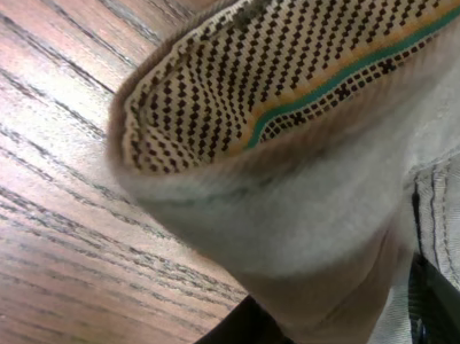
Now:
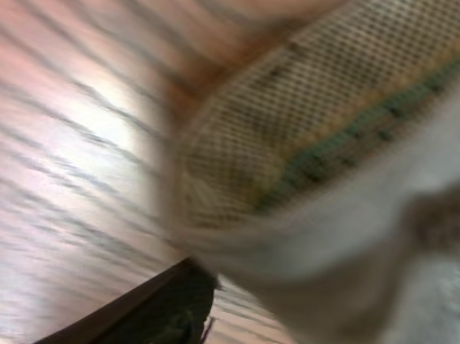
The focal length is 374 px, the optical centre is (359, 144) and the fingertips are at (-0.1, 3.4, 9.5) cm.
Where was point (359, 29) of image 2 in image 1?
out of view
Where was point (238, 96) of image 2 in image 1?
[200, 36]
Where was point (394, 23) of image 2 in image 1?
out of view
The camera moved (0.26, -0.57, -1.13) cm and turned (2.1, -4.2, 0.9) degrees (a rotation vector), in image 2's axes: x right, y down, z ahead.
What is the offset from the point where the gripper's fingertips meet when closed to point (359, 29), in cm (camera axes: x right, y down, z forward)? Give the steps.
Same point in image 1: out of view, so can't triangulate
Depth ≈ 7.6 cm
Right of the camera = (x − centre x) × depth / focal length = (359 − 359) × 7.6 / 374 = 0.0 cm
Down from the camera = (y − centre y) × depth / focal length = (29 − 144) × 7.6 / 374 = -2.3 cm
From the fingertips = (right, down, depth) − fingertips = (0.0, -2.3, 7.6) − (-0.1, 3.4, 9.5) = (0.1, -5.7, -1.9) cm
If I closed now, would that point be between the fingertips? no
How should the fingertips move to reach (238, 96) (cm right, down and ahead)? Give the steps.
Same point in image 1: (200, 36)
Lens distortion: small
Corrected for the turn = (200, 36) rotated by (-2.1, 4.2, -0.9) degrees = (231, 56)
Disparity in y = 56 − 96 = -40 px
Pixels from centre = 56 − 144 = -88 px
Depth = (focal length × move down − pixels from centre × move ahead) / disparity = (374 × (-0.57) − (-88) × (-1.13)) / (-40) = (-213.18 − 99.44) / (-40) = -312.62 / (-40) = 7.8 cm
Right of the camera = (x − centre x) × depth / focal length = (238 − 359) × 7.8 / 374 = -2.5 cm
Down from the camera = (y − centre y) × depth / focal length = (96 − 144) × 7.8 / 374 = -1.0 cm
From the fingertips = (right, down, depth) − fingertips = (-2.5, -1.0, 7.8) − (-0.1, 3.4, 9.5) = (-2.4, -4.4, -1.7) cm
If I closed now, would that point be between the fingertips? no
